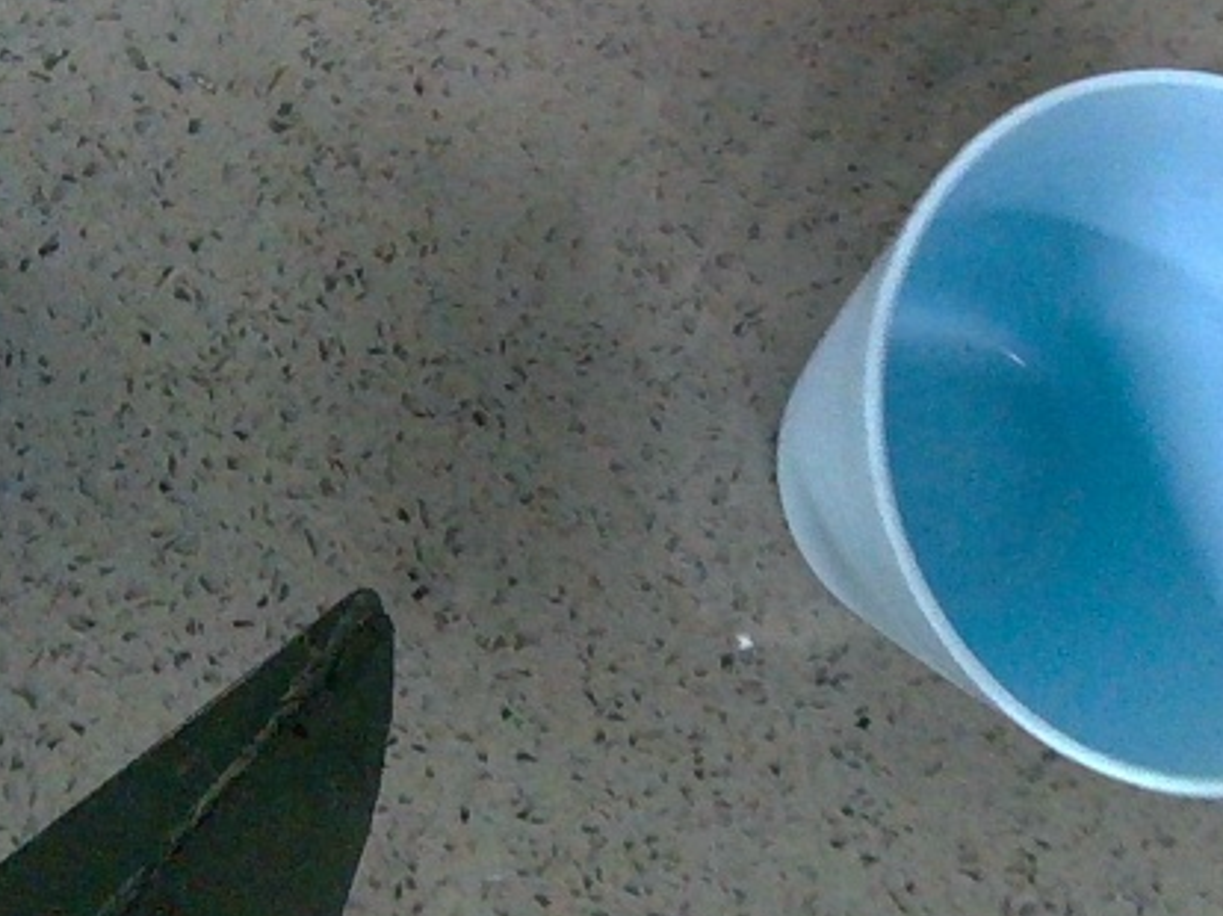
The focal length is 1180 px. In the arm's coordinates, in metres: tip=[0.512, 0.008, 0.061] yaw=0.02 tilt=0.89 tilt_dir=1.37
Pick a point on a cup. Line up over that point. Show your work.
Cup: at (1162, 385)
Spot straight below the gripper: (668, 681)
Gap right in the picture ≈ 0.065 m
Gap up in the picture ≈ 0.042 m
Picture right, in the arm's axes = (cos(yaw), sin(yaw)) = (cos(0.02), sin(0.02)) = (1.000, 0.020)
Picture up, in the arm's axes = (-sin(yaw), cos(yaw)) = (-0.020, 1.000)
Move = gap right × picture right + gap up × picture up = 0.065 × (1.000, 0.020) + 0.042 × (-0.020, 1.000) = (0.064, 0.043) m
Goal = tip + move = (0.512, 0.008) + (0.064, 0.043) = (0.576, 0.051) m
Length of the move = √(0.064² + 0.043²) = 0.077 m
Lined up before the move (within 0.02 m)? 0.077 ≥ 0.02, so no
